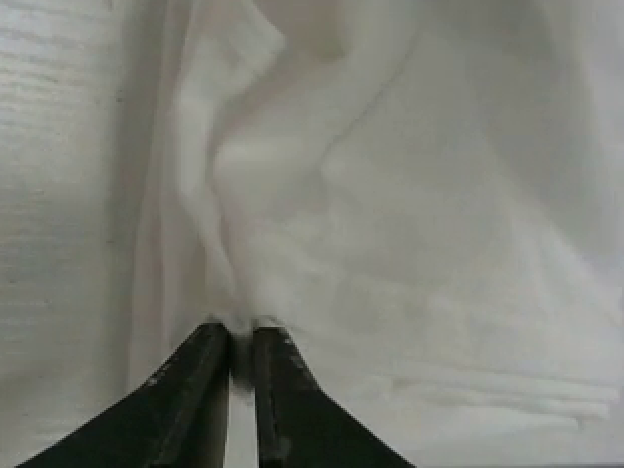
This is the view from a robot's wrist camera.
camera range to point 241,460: 18 centimetres
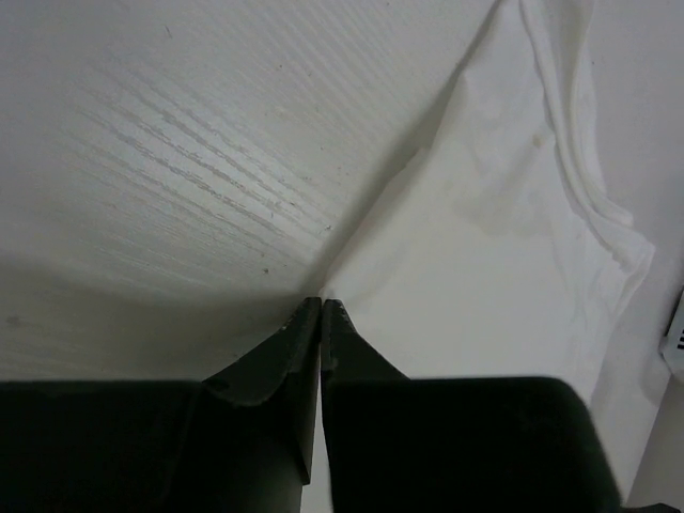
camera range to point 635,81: 31 centimetres
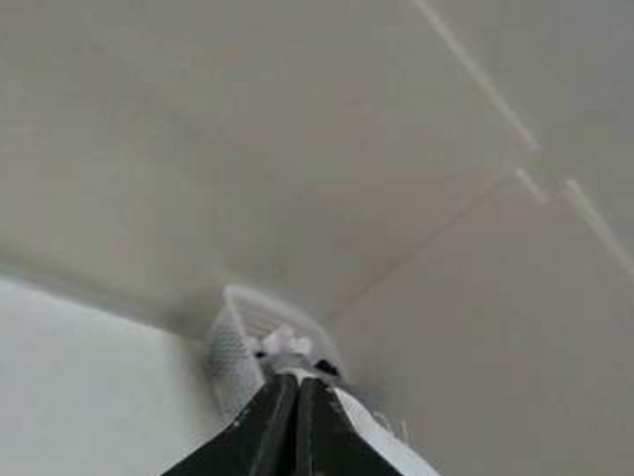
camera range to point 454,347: 100 centimetres
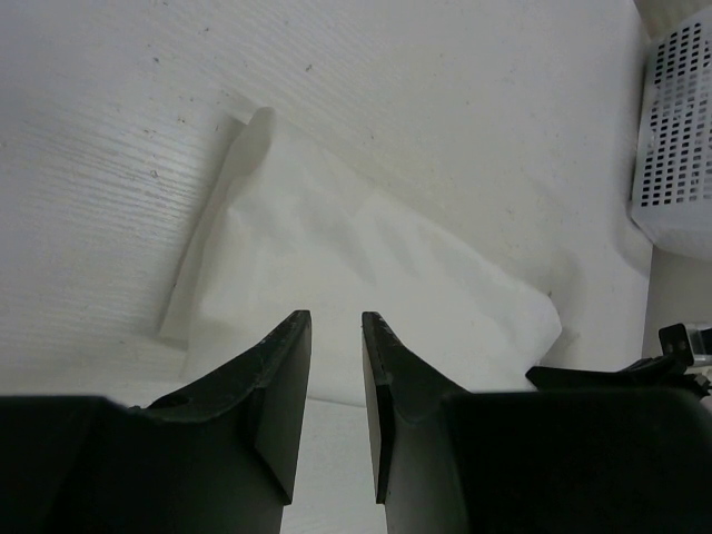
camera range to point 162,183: 18 centimetres
